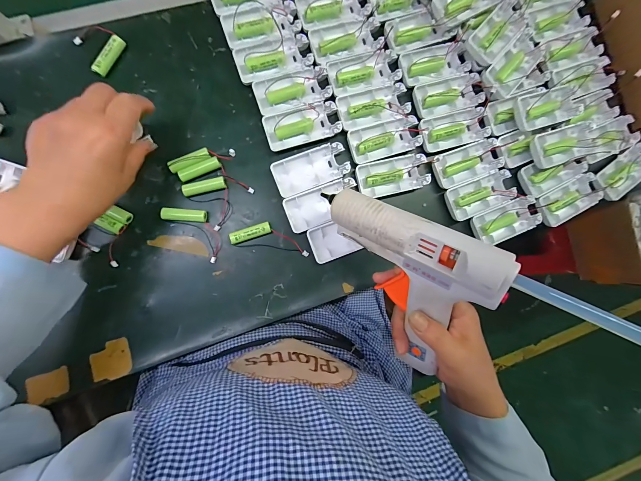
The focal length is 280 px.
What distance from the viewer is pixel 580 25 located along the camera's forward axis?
39.4cm

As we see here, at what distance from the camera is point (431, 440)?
23.2 cm

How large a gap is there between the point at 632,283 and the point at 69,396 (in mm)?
1005

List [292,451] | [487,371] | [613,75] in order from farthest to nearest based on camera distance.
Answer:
[613,75] → [487,371] → [292,451]

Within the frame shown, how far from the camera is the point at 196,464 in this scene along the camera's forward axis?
0.177 meters

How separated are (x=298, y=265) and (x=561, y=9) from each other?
50.8 centimetres

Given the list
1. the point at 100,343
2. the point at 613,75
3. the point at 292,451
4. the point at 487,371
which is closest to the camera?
the point at 292,451

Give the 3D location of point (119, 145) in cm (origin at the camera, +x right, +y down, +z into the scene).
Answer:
(-17.8, -8.4, 24.7)

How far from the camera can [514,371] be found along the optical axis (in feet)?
4.050

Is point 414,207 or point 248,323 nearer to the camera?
point 248,323

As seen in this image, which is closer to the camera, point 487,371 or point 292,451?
point 292,451

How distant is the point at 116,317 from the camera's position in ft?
1.087

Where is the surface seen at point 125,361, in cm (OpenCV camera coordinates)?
(-22.8, 14.1, 32.8)

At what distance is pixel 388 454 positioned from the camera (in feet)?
0.689

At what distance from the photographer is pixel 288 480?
0.558ft

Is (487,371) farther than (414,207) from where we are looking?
No

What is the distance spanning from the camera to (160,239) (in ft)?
1.117

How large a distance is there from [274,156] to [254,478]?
0.310 metres

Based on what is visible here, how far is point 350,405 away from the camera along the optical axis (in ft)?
0.801

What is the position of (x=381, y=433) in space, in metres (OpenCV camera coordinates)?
(0.049, 0.155, 0.224)

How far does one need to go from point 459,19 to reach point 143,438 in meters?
0.541

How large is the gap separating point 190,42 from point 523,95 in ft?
1.427

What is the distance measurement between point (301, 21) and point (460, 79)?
8.79 inches
